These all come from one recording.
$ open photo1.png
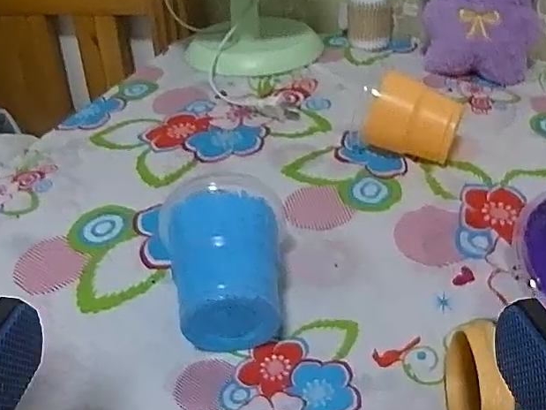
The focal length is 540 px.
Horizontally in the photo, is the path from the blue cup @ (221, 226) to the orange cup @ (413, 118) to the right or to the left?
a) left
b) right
b) right
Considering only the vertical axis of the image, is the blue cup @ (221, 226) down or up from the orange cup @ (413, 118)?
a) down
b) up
a) down
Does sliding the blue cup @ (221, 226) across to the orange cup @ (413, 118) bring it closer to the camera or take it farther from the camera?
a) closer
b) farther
b) farther
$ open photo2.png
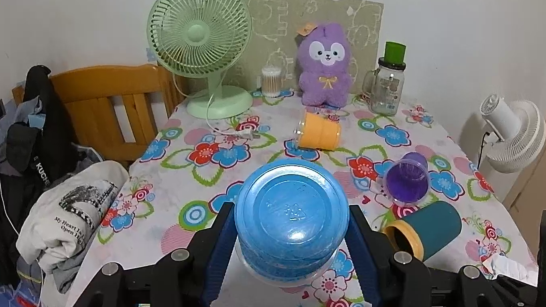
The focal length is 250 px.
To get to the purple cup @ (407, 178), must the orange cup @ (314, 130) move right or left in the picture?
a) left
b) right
b) right
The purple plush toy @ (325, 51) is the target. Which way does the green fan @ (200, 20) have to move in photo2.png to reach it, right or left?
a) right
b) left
a) right
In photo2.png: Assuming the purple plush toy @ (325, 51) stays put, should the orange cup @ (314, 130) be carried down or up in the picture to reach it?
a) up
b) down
a) up
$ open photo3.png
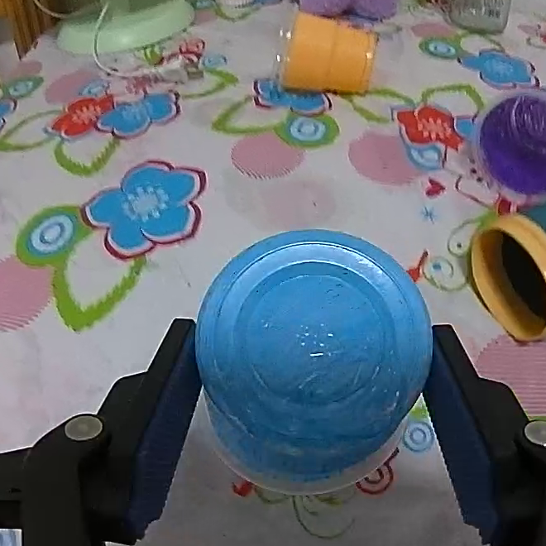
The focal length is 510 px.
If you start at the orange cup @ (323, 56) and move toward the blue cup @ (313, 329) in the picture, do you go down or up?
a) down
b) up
a) down
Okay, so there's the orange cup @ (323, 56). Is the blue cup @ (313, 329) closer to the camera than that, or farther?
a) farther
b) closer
b) closer
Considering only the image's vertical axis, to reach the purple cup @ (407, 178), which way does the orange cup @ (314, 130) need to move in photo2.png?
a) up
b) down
b) down
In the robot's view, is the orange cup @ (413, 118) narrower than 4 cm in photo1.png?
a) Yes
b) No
b) No
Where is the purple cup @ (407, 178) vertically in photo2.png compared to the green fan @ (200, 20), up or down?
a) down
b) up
a) down
